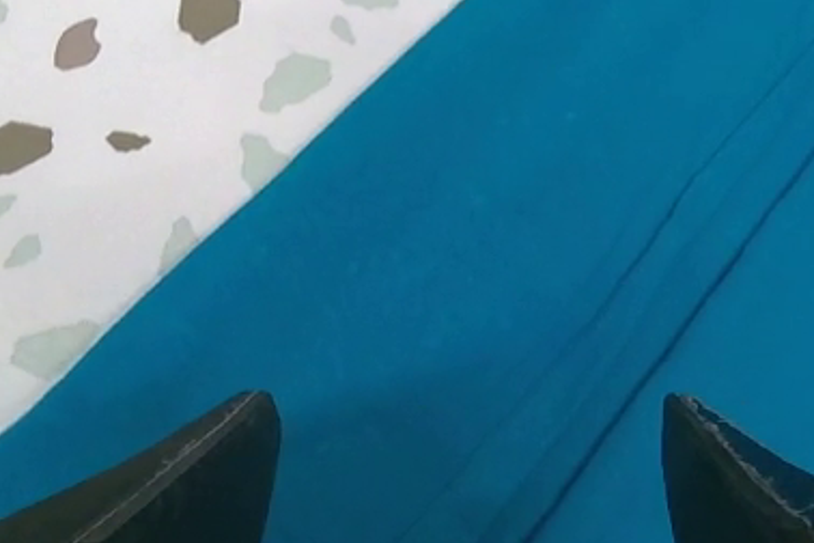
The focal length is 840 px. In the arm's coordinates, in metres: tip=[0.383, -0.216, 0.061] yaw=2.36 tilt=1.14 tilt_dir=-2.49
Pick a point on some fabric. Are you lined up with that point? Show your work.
Fabric: pixel (765, 132)
Spot straight below the gripper: (414, 435)
Error right in the image ≈ 0.101 m
Error up in the image ≈ 0.090 m
Image right, in the arm's axes = (cos(yaw), sin(yaw)) = (cos(2.36), sin(2.36)) = (-0.710, 0.704)
Image up, in the arm's axes = (-sin(yaw), cos(yaw)) = (-0.704, -0.710)
Move = error right × image right + error up × image up = 0.101 × (-0.710, 0.704) + 0.090 × (-0.704, -0.710) = (-0.135, 0.007) m
Target = tip + move = (0.383, -0.216) + (-0.135, 0.007) = (0.248, -0.209) m
Distance to move = √((-0.135)² + 0.007²) = 0.135 m
Lined up (within 0.02 m)? 0.135 ≥ 0.02, so no
